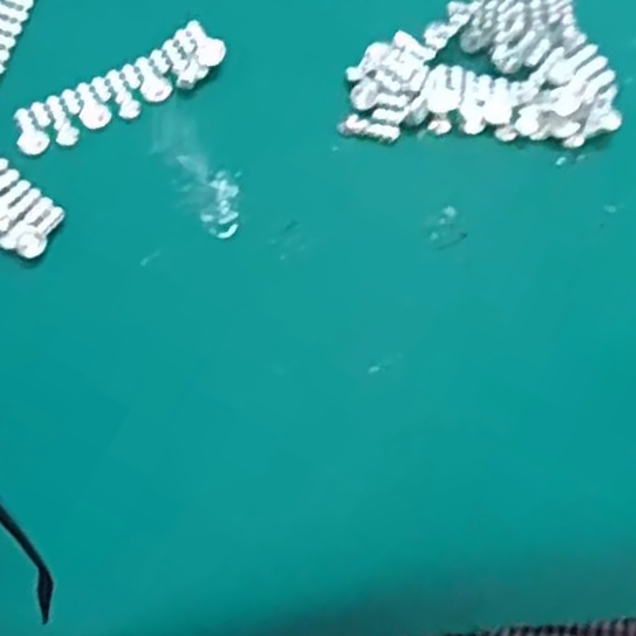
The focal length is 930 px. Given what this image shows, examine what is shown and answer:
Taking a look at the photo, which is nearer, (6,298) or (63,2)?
(6,298)

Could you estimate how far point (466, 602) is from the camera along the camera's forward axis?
0.344m

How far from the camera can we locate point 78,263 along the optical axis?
0.317 metres

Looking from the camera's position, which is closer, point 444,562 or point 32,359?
point 32,359

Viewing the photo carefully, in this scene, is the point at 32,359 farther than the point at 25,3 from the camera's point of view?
No

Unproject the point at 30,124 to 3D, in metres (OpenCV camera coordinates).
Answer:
(-0.103, -0.070, 0.329)

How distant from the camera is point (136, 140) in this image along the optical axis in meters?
0.330

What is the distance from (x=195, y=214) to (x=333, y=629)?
0.509ft

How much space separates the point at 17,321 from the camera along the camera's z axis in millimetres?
307

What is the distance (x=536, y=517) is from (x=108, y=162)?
0.200 m

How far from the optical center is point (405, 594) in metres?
0.341

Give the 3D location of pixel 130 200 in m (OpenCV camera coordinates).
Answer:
(-0.066, -0.041, 0.323)

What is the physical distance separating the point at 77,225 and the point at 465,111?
0.144 meters

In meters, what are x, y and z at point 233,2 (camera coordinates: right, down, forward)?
(-0.032, -0.120, 0.348)

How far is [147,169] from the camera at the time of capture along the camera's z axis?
1.069ft

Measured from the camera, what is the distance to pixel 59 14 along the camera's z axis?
0.343 meters

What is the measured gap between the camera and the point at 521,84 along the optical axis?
13.33 inches

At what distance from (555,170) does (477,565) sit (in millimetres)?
145

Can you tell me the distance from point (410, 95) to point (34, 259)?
144 millimetres

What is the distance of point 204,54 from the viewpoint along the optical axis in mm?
334

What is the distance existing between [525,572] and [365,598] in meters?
0.059
